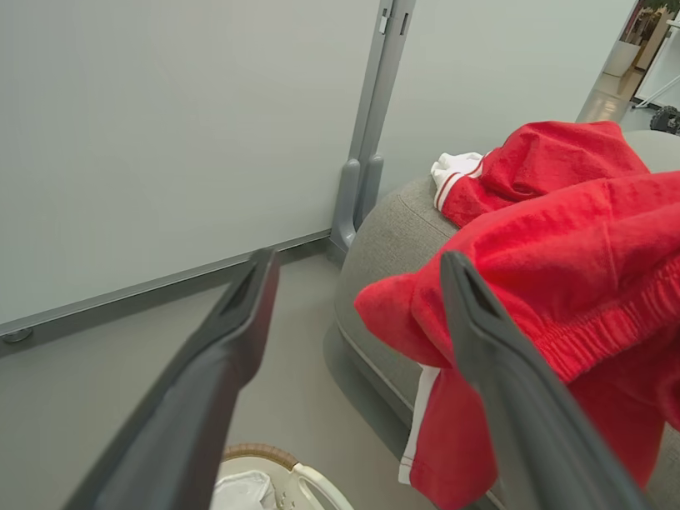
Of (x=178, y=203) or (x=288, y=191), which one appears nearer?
(x=178, y=203)

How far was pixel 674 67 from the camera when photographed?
10.462 ft

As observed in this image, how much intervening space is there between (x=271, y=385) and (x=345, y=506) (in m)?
0.292

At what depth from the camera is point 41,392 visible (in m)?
0.555

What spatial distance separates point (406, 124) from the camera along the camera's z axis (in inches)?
32.64

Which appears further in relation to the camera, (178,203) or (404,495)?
(178,203)

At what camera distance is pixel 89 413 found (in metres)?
0.545

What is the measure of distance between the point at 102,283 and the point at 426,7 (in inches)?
27.14

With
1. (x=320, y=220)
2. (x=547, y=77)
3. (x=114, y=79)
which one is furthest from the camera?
(x=547, y=77)

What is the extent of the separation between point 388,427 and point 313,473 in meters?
0.249

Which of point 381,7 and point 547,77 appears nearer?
point 381,7

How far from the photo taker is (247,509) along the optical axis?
0.412 meters

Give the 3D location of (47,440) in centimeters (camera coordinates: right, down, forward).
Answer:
(-36.2, 23.1, 50.9)

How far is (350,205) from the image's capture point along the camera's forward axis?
83.4 centimetres

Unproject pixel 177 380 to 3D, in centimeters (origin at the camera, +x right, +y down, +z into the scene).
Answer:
(-2.8, 2.2, 7.2)

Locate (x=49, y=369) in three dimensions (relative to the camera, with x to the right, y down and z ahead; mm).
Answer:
(-411, 163, 584)

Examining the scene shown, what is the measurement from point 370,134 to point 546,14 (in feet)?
1.797

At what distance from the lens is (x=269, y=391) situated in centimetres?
62.1

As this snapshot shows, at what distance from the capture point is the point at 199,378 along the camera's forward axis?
0.073m

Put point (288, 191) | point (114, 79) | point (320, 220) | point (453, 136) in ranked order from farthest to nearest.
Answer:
point (453, 136), point (320, 220), point (288, 191), point (114, 79)

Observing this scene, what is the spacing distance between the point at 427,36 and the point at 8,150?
0.660 metres

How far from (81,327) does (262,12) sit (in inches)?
21.41

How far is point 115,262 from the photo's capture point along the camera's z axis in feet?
1.952
